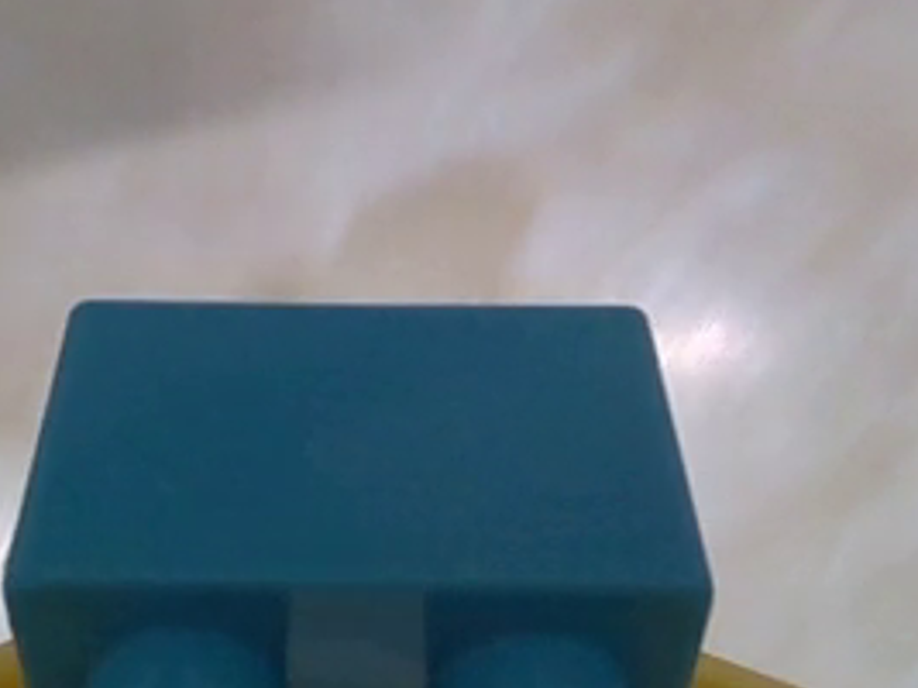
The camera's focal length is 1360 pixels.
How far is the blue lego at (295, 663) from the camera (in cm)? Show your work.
Real size ≈ 3.2 cm
Endpoints: (22, 663), (692, 663)
Apparent size = 692 − 22 = 670 px
Depth = focal length × real size ÷ apparent size = 1360 × 3.2 ÷ 670 = 6.5 cm
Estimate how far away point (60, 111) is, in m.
0.152
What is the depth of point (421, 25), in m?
0.159
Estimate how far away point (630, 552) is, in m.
0.063
